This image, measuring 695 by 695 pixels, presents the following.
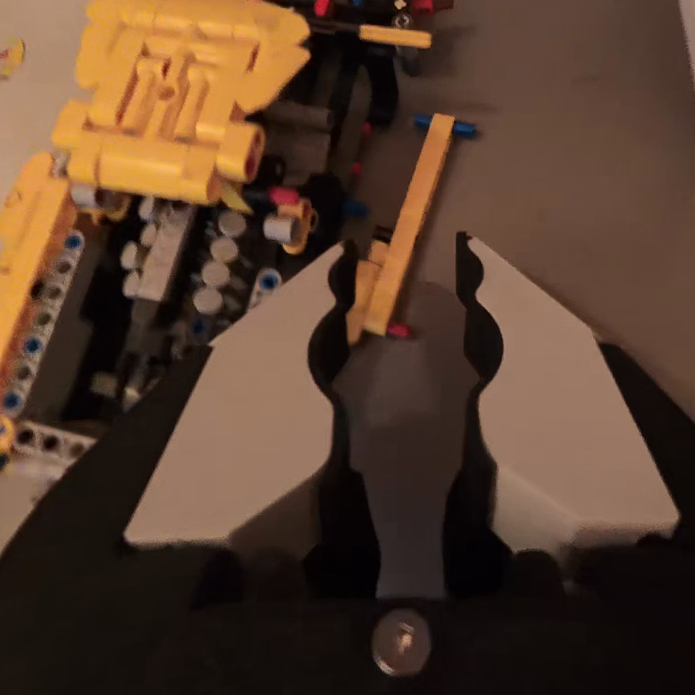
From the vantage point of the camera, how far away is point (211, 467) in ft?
0.252

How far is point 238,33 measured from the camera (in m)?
0.136

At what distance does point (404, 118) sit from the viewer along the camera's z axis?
189mm

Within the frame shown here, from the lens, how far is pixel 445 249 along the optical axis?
0.584 ft

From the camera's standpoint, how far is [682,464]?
0.068m

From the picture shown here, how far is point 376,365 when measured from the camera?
179 mm

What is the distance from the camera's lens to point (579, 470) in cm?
7.0

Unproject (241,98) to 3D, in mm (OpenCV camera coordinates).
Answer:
(-27, -66, 131)

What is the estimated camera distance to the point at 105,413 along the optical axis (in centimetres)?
19.0

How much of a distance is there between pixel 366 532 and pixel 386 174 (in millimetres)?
127

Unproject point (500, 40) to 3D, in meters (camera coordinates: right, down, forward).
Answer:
(0.063, -0.125, 0.184)

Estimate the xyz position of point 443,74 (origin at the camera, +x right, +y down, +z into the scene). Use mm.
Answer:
(40, -111, 188)

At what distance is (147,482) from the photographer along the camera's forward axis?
0.076 metres

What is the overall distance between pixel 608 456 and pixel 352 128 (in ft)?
0.502
